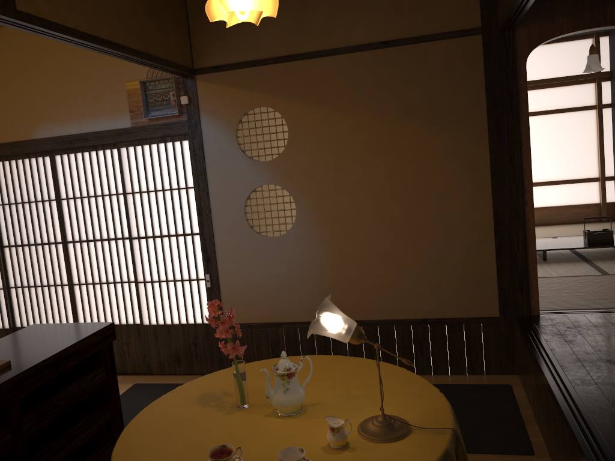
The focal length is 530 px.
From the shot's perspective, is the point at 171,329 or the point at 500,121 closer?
the point at 500,121

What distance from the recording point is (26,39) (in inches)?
175

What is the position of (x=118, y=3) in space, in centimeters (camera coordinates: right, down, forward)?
(-113, -127, 319)

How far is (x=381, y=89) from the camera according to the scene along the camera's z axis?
386cm

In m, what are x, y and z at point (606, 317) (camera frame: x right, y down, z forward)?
(2.04, 0.70, 3.62)

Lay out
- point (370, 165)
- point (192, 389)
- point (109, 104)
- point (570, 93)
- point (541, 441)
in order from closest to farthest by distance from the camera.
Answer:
point (192, 389) < point (541, 441) < point (370, 165) < point (109, 104) < point (570, 93)

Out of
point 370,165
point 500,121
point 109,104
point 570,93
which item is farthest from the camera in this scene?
point 570,93

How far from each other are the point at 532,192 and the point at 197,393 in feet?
8.60

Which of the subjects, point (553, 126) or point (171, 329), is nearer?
point (171, 329)

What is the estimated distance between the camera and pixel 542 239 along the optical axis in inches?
262

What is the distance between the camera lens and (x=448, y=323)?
12.9ft

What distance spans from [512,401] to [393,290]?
3.57 feet

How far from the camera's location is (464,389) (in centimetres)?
373

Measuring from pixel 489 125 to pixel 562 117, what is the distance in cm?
883

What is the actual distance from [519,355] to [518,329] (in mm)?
183

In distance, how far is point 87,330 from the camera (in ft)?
8.61

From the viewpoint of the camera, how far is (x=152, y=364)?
180 inches

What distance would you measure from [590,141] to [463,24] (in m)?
9.06

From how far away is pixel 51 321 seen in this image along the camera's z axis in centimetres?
690

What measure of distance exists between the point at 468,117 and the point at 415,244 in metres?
0.98

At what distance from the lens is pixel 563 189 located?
11.4 meters

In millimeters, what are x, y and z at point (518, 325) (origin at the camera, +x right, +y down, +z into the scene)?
(1465, 770, 3706)
